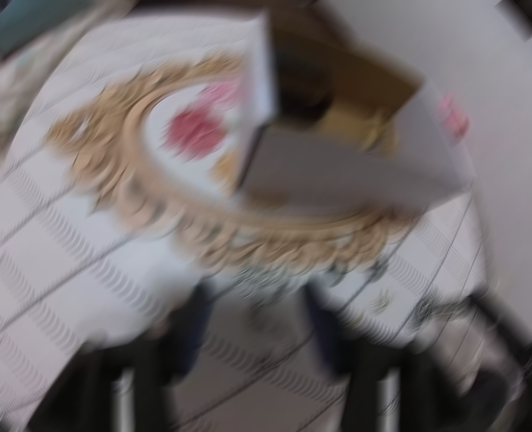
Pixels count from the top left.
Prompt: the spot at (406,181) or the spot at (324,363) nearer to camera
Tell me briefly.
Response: The spot at (324,363), by the look of it.

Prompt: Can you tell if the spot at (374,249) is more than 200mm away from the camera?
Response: No.

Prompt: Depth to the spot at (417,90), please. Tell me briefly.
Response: I'd estimate 176mm.

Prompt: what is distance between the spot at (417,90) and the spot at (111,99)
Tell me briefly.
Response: That's roughly 291mm.

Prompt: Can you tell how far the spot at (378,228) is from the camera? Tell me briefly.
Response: Somewhere near 175mm.

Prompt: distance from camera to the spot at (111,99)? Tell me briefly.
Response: Looks like 145mm.

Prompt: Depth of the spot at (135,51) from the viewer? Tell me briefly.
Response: The camera is 170mm from the spot at (135,51).

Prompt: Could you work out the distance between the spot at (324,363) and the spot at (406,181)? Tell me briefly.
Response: Estimated: 118mm.

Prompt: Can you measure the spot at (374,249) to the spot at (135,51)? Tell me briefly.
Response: ~302mm

